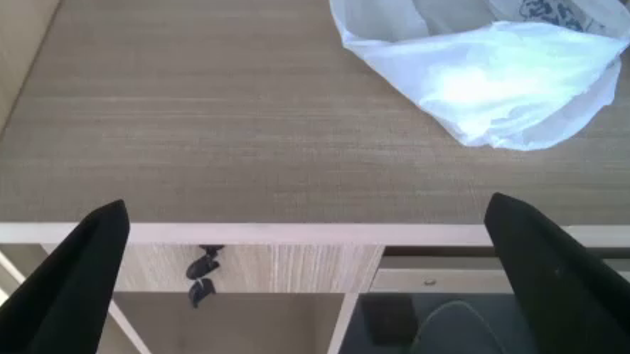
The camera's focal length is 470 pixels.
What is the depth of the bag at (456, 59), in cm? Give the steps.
Physical size ≈ 17.6 cm
Endpoints: (363, 59), (619, 59)
Apparent size = 619 − 363 = 256 px
Distance from the camera = focal length × physical size ÷ apparent size = 470 × 17.6 ÷ 256 = 32.3 cm
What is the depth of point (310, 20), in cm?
44.1
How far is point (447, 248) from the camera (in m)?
0.406
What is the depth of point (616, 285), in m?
0.086
